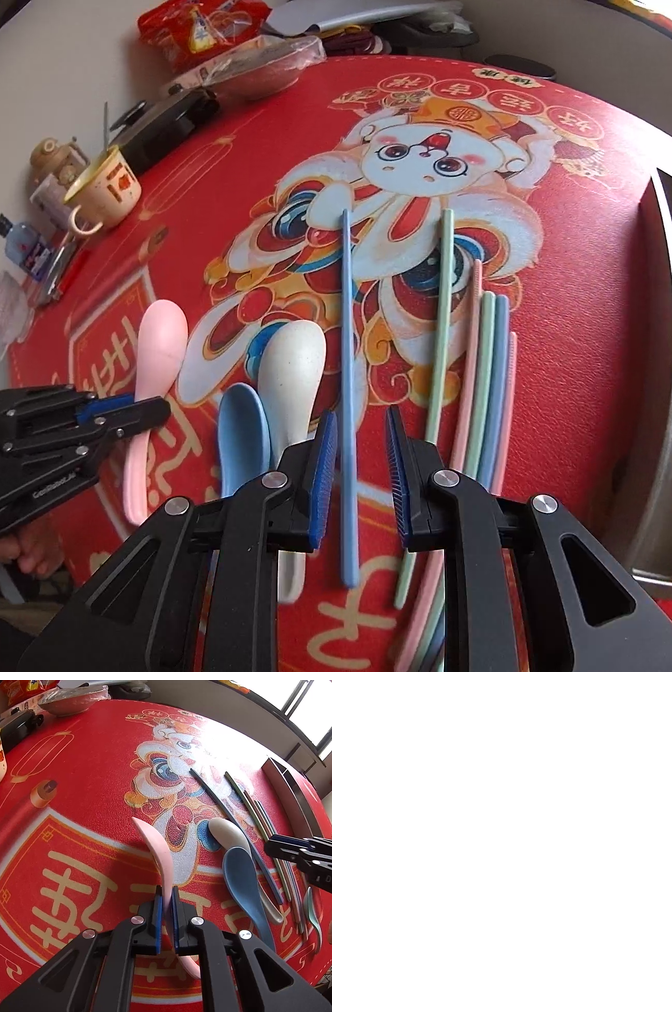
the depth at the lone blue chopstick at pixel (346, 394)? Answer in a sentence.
The estimated depth of the lone blue chopstick at pixel (346, 394) from the camera is 6.0 inches.
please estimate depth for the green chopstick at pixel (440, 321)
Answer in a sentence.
The depth of the green chopstick at pixel (440, 321) is 6.1 inches.
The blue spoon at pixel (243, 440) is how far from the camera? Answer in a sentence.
Judging by eye, the blue spoon at pixel (243, 440) is 5.7 inches from the camera.
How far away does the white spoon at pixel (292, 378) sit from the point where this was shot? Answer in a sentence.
Judging by eye, the white spoon at pixel (292, 378) is 5.9 inches from the camera.
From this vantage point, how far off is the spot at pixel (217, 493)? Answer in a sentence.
Measured from the camera, the spot at pixel (217, 493) is 5.9 inches away.
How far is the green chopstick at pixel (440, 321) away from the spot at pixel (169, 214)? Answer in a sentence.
The distance of the green chopstick at pixel (440, 321) from the spot at pixel (169, 214) is about 11.7 inches.
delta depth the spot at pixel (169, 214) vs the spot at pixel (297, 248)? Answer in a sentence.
The spot at pixel (169, 214) sits deeper in the scene than the spot at pixel (297, 248), by 3.2 inches.
